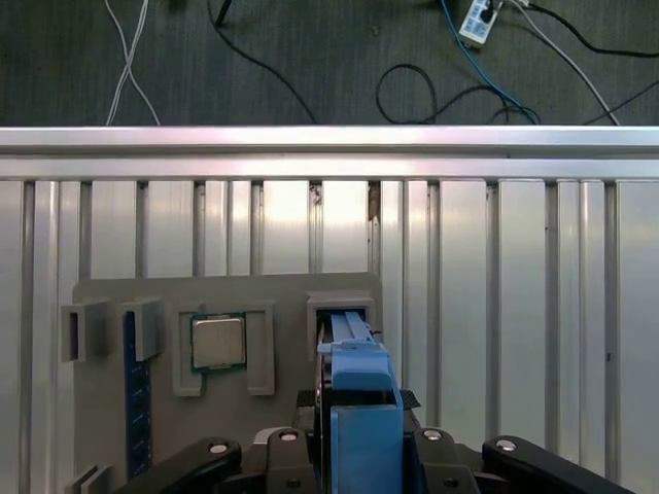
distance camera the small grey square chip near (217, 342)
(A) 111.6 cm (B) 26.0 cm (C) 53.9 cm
B
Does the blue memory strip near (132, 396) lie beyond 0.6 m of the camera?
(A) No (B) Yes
A
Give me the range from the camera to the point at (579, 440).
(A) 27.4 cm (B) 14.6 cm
A
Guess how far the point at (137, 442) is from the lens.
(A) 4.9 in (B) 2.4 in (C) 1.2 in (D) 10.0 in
D
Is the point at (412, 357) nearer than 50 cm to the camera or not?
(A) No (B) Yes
B
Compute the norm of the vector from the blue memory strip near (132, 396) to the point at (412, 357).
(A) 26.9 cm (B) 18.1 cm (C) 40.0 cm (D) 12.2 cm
B
